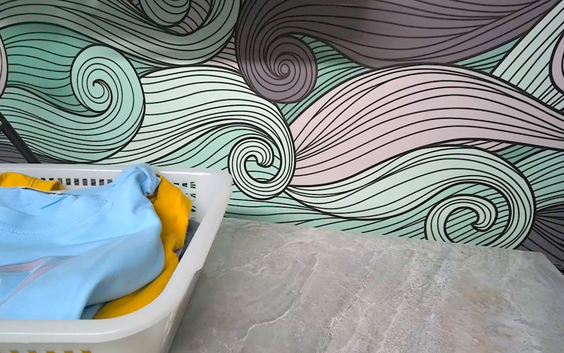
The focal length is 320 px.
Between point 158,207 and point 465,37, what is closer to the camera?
point 158,207

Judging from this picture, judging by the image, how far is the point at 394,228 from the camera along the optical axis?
0.533 metres

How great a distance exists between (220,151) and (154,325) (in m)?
0.364

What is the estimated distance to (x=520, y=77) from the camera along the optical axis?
1.430 ft

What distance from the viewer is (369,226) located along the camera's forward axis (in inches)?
21.23

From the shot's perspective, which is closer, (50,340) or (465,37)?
(50,340)

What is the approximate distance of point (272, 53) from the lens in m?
0.479

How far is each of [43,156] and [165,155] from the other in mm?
255

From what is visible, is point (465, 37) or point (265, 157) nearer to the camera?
point (465, 37)

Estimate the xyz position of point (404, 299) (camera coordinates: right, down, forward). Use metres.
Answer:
(0.141, 0.132, 0.368)

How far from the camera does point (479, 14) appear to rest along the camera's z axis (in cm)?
42.1

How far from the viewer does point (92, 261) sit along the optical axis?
0.828 feet

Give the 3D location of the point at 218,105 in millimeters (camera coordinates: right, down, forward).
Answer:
(-102, -106, 519)

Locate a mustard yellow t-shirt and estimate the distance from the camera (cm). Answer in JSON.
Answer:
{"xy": [174, 219], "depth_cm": 35.8}

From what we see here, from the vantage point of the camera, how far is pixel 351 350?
0.995ft

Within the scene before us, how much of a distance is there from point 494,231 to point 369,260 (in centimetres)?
23.4

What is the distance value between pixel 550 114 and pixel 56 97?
0.773 metres

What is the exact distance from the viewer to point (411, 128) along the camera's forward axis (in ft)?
1.569
